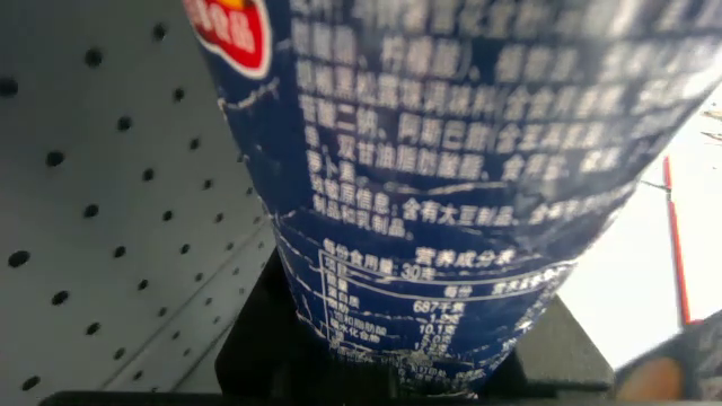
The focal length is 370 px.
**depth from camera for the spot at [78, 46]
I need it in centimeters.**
10.8 cm

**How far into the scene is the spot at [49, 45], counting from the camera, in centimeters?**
10.2 cm

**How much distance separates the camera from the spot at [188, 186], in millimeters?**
168 mm

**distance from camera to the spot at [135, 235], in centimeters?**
15.3 cm

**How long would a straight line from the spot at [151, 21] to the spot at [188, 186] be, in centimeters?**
6.9 cm

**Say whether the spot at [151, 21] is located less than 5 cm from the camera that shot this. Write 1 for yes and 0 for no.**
0

